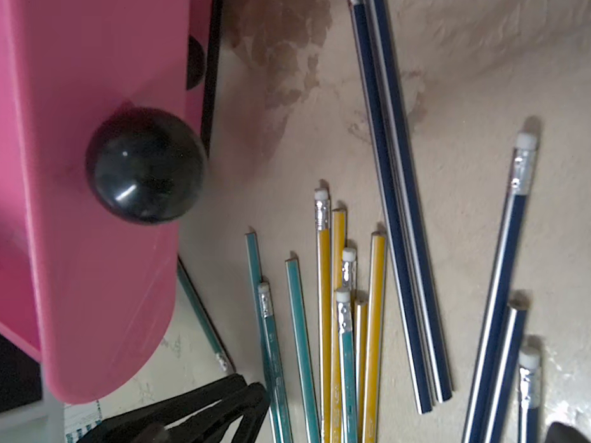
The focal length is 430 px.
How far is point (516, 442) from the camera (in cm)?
17.0
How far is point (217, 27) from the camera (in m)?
0.266
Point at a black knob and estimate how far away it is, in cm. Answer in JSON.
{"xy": [143, 152], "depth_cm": 11.3}
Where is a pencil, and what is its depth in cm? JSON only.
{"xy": [292, 263], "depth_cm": 25.1}
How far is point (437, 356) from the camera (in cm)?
18.4
